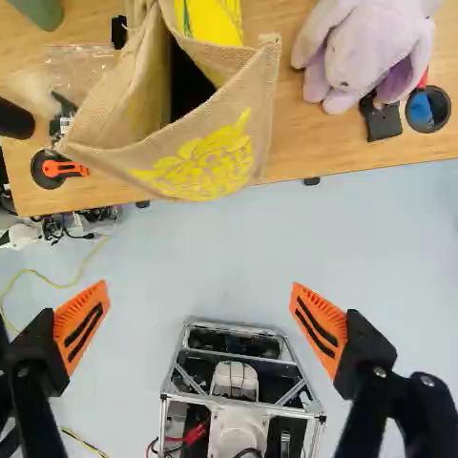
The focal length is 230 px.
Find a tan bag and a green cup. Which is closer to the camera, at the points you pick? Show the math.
Tan bag: pixel (201, 156), depth ≈ 26.0 cm
Green cup: pixel (44, 13), depth ≈ 45.0 cm
Comparison: 26.0 < 45.0
Answer: tan bag
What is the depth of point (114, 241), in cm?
130.0
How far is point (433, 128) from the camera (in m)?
0.45
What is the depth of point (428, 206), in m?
1.10
